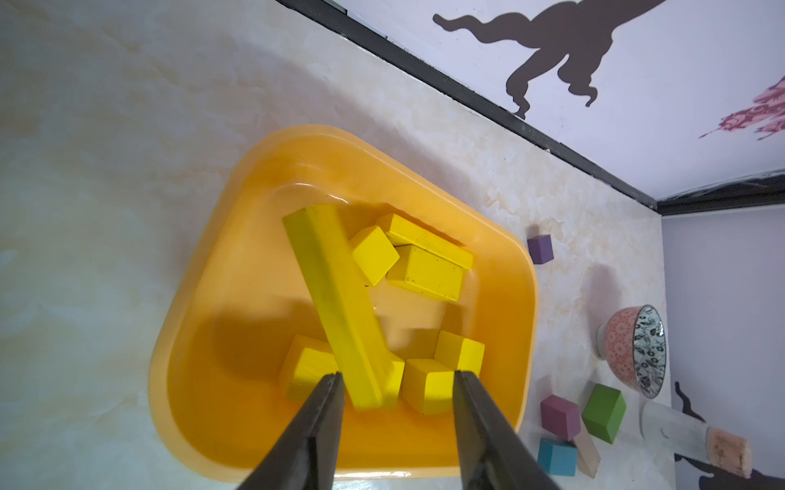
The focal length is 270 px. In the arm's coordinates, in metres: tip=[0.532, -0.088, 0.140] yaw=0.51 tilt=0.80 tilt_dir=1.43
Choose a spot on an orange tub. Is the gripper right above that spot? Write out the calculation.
Orange tub: pixel (191, 305)
Where the gripper would land: (311, 334)
Offset right in the picture ≈ -0.065 m
Offset up in the picture ≈ 0.026 m
Picture right, in the arm's axes = (cos(yaw), sin(yaw)) = (cos(0.51), sin(0.51)) = (0.873, 0.488)
Picture up, in the arm's axes = (-sin(yaw), cos(yaw)) = (-0.488, 0.873)
Move = offset right × picture right + offset up × picture up = -0.065 × (0.873, 0.488) + 0.026 × (-0.488, 0.873) = (-0.069, -0.009) m
Target = tip + move = (0.532, -0.088) + (-0.069, -0.009) = (0.463, -0.097) m
Length of the move = √((-0.069)² + (-0.009)²) = 0.070 m
Lined up (within 0.02 m)? 0.070 ≥ 0.02, so no
